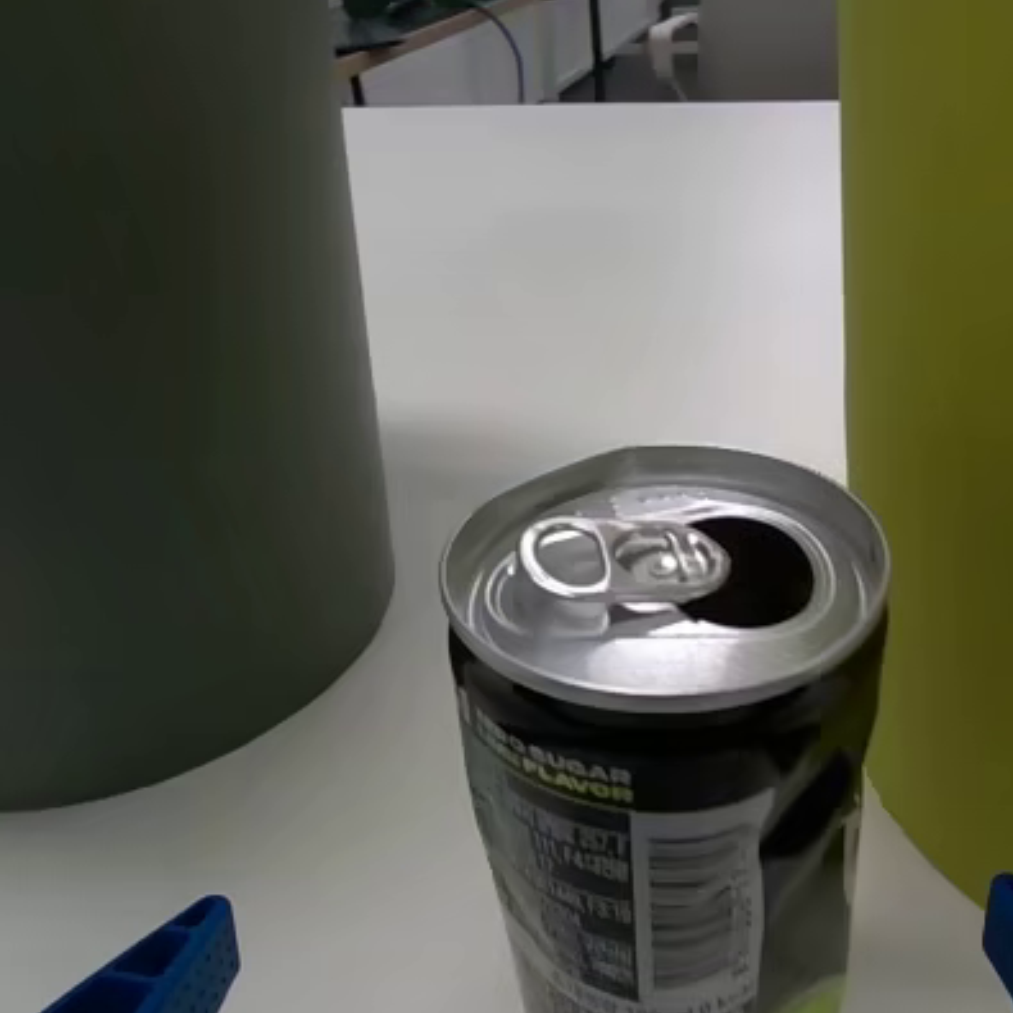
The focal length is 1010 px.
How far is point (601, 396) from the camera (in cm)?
39.6
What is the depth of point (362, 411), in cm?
26.1
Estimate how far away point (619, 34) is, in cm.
417.9
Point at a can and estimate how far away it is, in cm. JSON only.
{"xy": [668, 716], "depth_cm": 10.0}
